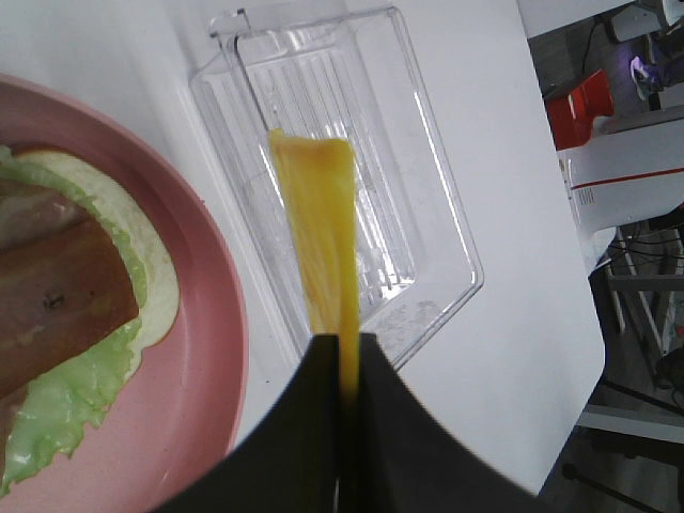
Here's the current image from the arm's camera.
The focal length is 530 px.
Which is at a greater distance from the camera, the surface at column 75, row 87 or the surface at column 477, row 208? the surface at column 477, row 208
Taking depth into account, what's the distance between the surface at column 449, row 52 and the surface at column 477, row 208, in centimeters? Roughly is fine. approximately 13 centimetres
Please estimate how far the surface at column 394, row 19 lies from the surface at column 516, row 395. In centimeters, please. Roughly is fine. approximately 34 centimetres
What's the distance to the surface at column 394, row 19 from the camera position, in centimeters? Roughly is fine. approximately 32 centimetres
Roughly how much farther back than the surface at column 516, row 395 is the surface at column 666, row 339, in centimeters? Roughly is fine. approximately 225 centimetres
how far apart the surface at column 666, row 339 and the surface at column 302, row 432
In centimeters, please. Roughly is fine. approximately 318 centimetres
